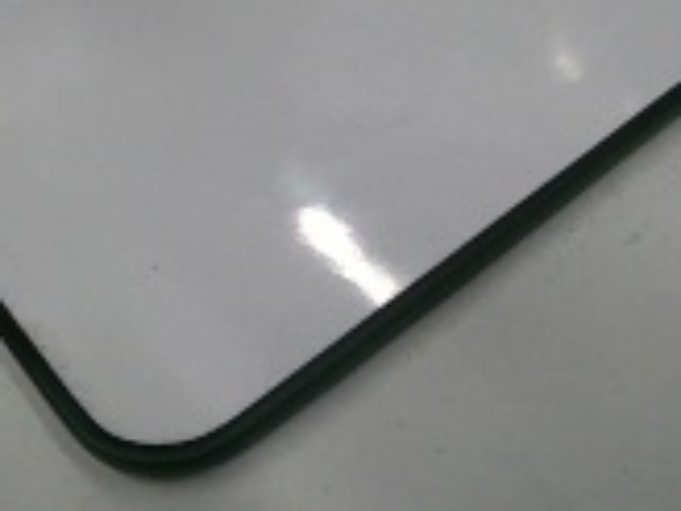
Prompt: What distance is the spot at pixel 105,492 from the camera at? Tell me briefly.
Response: 139 mm, roughly.

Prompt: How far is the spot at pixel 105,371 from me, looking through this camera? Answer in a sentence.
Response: Its depth is about 148 mm.

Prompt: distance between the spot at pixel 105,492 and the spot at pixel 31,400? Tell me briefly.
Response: ~23 mm

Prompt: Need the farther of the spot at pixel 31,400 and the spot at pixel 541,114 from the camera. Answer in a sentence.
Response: It would be the spot at pixel 541,114.

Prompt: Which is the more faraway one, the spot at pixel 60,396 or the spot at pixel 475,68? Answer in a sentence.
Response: The spot at pixel 475,68 is further away.

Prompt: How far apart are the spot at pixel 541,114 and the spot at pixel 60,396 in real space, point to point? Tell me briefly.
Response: 102 mm

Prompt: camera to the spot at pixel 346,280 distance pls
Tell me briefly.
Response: About 155 mm.

